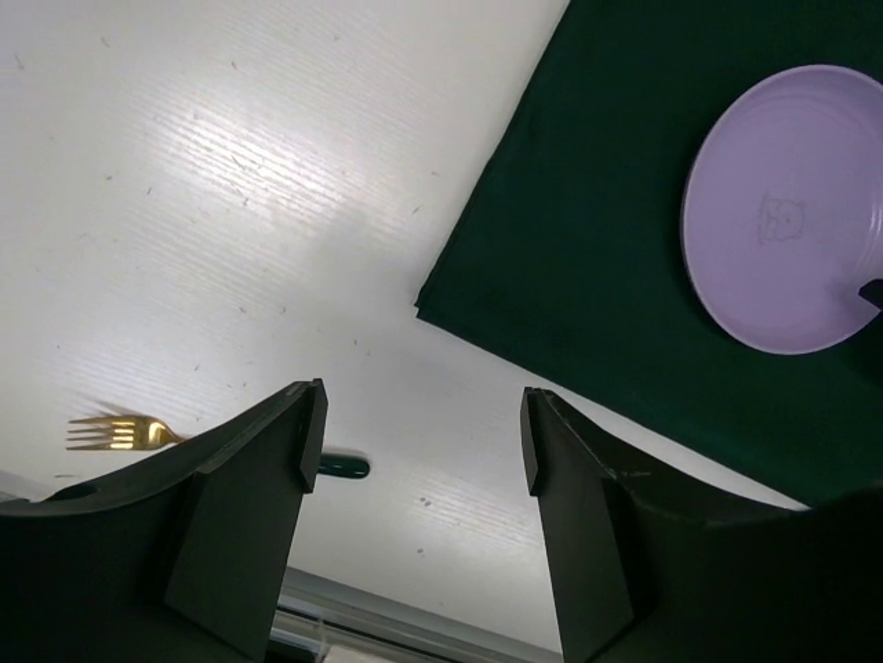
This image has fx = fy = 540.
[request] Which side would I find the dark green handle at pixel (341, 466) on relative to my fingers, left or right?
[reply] left
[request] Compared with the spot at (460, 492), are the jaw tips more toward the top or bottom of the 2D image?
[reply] top
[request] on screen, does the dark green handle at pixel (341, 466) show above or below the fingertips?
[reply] below
